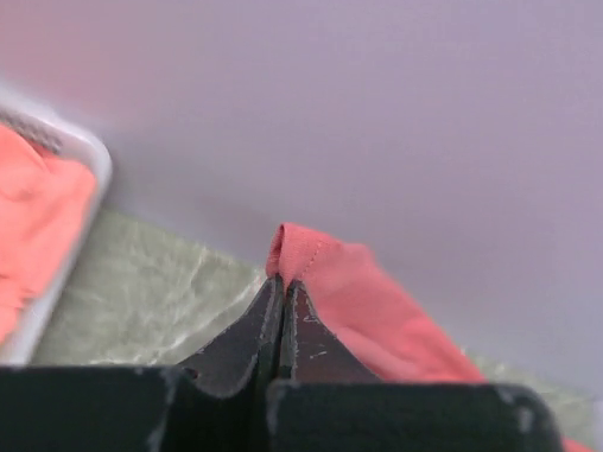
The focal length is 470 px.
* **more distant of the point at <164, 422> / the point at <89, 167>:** the point at <89, 167>
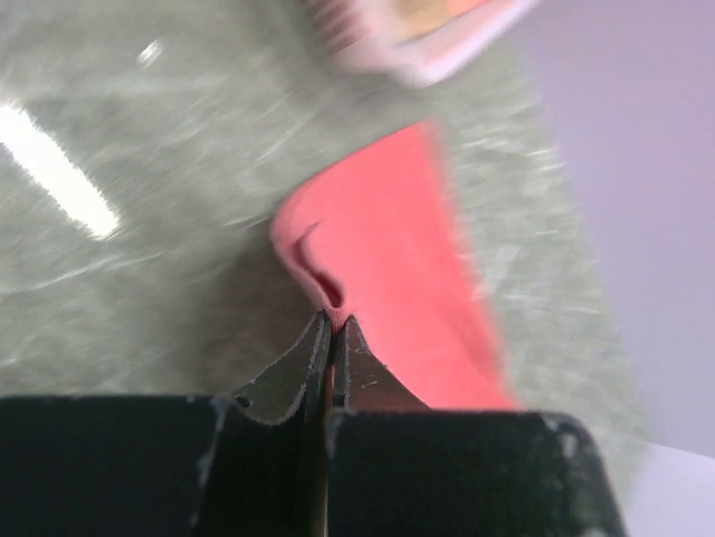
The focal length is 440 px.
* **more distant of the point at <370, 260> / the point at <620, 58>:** the point at <620, 58>
